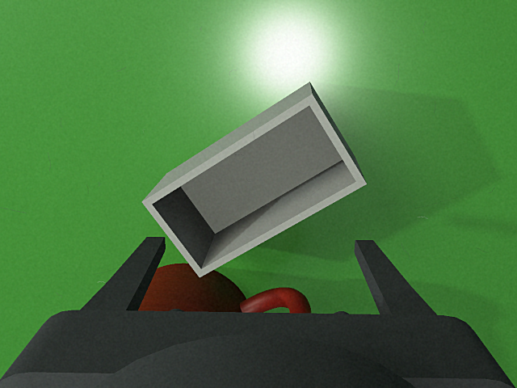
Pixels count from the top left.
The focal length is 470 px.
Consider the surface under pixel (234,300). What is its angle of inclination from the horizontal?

81°.

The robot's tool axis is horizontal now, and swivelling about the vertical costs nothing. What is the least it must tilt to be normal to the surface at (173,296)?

7°.

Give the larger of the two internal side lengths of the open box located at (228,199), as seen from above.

8.0 centimetres.

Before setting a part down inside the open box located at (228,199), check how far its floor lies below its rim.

3.8 centimetres.

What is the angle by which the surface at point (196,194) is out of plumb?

90°.

